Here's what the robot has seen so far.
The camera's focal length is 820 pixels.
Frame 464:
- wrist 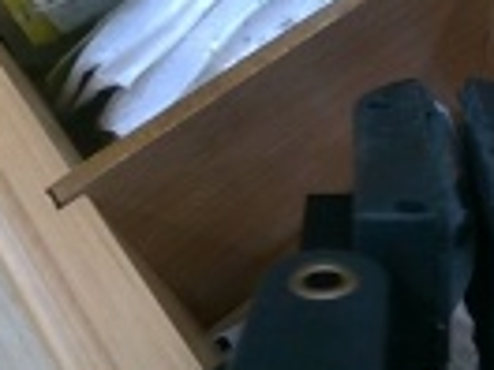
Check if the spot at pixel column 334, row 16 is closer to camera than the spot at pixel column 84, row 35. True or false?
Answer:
true
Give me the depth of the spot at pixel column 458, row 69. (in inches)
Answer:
4.8 inches
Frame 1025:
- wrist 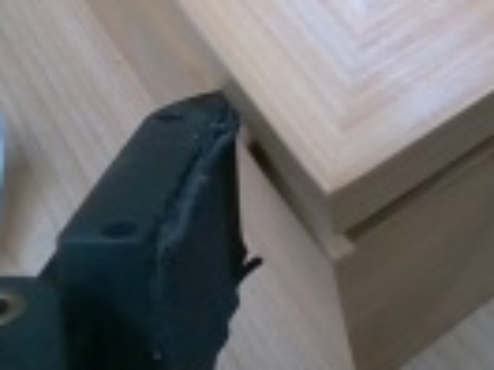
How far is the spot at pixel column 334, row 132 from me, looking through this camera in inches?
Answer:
3.5 inches
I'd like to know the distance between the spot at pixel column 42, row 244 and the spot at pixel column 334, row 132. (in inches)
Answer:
4.5 inches
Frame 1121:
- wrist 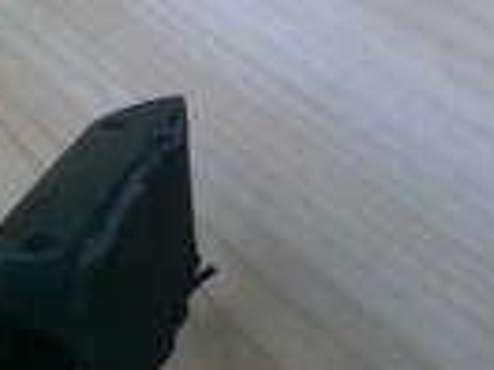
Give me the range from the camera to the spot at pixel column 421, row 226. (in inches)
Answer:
4.5 inches
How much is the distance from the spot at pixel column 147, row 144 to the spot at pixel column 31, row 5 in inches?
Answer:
2.5 inches
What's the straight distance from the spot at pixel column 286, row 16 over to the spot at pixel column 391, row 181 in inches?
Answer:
1.3 inches
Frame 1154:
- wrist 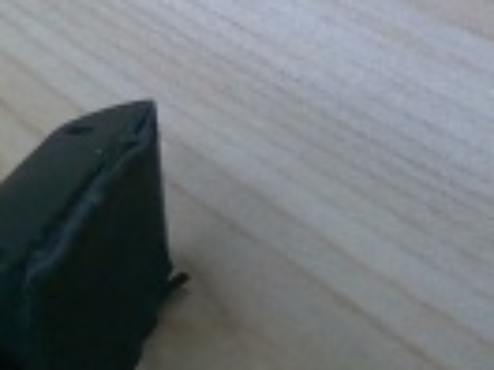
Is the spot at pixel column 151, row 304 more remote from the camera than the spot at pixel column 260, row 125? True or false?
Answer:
false
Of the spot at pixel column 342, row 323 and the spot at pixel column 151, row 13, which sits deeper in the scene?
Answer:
the spot at pixel column 151, row 13
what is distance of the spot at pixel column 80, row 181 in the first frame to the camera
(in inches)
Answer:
3.9 inches
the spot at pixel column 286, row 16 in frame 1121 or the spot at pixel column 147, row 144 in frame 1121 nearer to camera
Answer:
the spot at pixel column 147, row 144 in frame 1121
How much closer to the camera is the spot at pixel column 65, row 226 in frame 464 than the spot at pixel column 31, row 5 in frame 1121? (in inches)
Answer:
1.5 inches
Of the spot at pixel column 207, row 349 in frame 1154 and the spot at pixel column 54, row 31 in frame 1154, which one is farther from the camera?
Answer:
the spot at pixel column 54, row 31 in frame 1154
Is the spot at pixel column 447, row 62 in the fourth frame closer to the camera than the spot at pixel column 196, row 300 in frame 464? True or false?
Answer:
true
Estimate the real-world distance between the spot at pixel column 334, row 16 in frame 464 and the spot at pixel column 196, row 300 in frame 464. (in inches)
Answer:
2.1 inches
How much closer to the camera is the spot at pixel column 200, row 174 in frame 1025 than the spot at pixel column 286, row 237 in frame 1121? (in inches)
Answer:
1.4 inches
